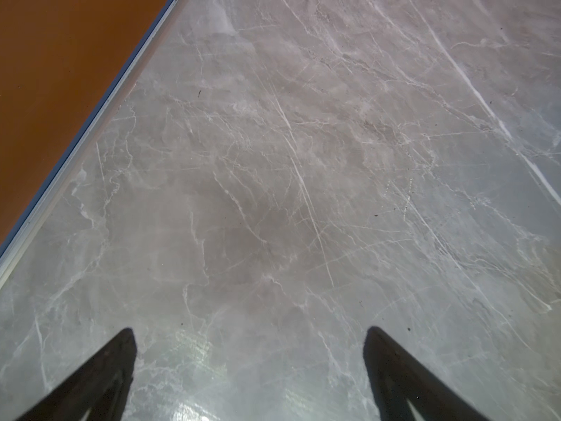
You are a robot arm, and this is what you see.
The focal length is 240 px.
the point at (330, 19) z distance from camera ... 12.0 in
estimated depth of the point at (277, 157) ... 9.5 in
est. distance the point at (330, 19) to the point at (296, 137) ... 6.8 in
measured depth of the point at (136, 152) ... 8.9 in
